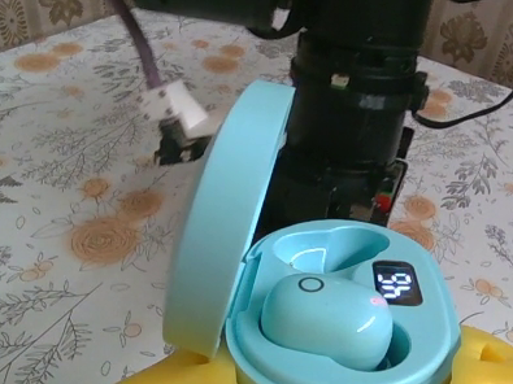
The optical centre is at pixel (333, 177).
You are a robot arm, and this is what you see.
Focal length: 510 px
What are the coordinates, in inches, of the display in a camera-centered frame with axes x forward, y left, z up?
(3.8, -0.5, -0.8)

Identify the lid and give its position relative to the camera as x, y, z in inches, using the axes x forward, y left, z up.
(2.5, 0.5, -0.1)

